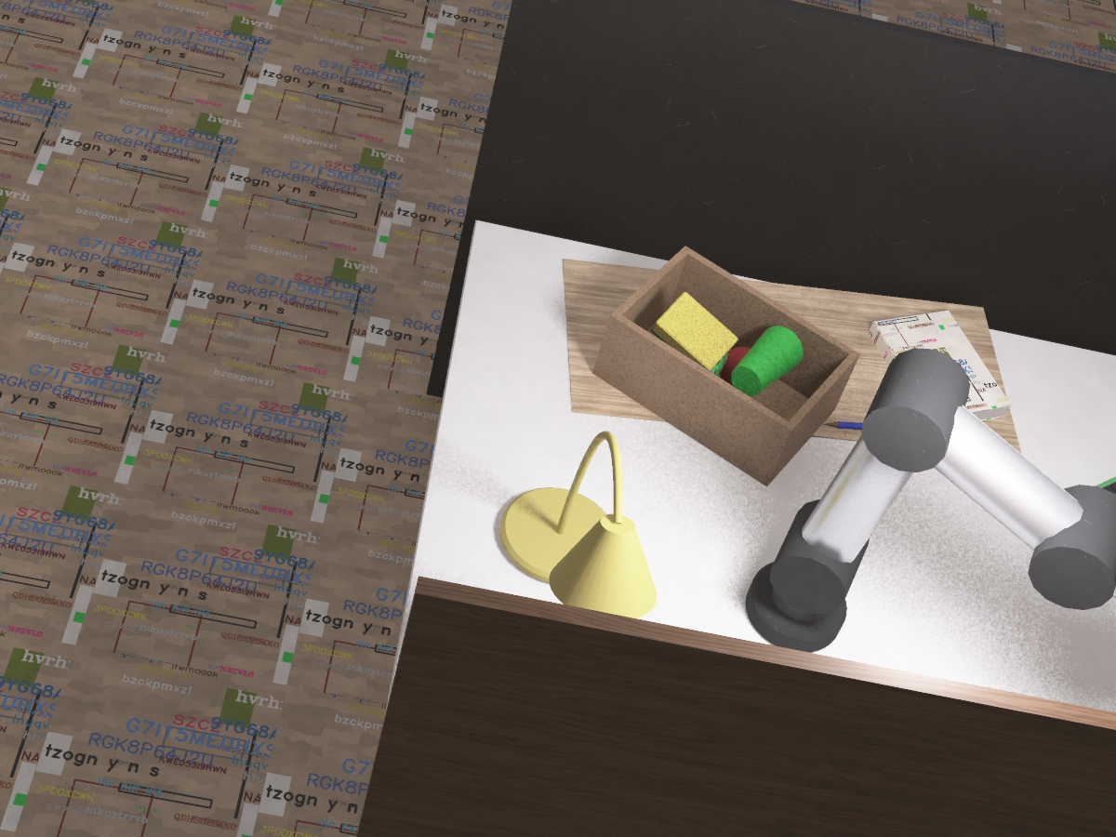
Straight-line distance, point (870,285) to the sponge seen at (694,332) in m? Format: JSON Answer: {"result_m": 0.82}
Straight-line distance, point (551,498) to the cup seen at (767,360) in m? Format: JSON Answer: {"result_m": 0.37}
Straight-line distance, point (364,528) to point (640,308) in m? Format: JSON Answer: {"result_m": 0.94}
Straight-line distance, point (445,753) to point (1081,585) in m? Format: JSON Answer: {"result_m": 0.77}
